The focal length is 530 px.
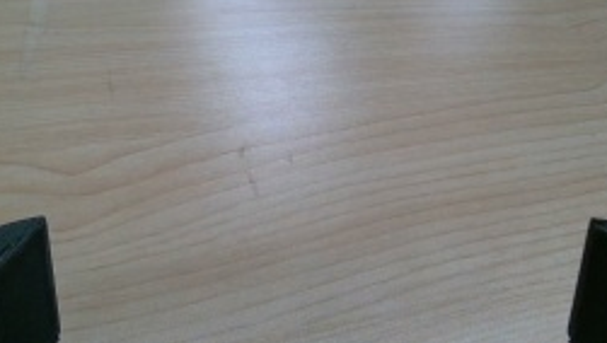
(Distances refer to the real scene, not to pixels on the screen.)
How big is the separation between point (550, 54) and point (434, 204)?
0.410 ft

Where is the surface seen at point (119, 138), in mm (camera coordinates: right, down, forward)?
(-66, -12, 186)

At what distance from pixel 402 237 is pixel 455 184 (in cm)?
3.3

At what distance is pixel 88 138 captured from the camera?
0.607ft

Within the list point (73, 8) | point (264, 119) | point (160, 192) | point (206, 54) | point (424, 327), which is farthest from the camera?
point (73, 8)

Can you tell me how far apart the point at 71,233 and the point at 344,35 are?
0.518 feet

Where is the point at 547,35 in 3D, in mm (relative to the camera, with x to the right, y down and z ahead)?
(119, -66, 269)

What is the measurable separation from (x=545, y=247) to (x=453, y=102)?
0.076 m

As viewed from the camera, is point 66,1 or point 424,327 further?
point 66,1

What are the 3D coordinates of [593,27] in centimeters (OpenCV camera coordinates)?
(14.5, -7.2, 27.9)

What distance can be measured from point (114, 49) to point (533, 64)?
0.615 ft

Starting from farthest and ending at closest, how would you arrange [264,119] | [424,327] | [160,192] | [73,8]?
[73,8]
[264,119]
[160,192]
[424,327]

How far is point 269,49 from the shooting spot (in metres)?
0.239

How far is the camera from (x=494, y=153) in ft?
0.648

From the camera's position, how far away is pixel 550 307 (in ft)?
0.487

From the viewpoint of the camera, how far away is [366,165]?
186mm

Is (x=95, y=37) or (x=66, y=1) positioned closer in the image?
(x=95, y=37)

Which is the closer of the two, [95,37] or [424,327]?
[424,327]

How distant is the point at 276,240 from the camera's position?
0.519 feet

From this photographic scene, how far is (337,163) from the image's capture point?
0.187 m

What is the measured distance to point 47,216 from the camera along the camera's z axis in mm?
157

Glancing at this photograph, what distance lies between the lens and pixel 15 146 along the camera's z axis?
0.179m

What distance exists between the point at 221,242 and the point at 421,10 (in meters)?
0.182
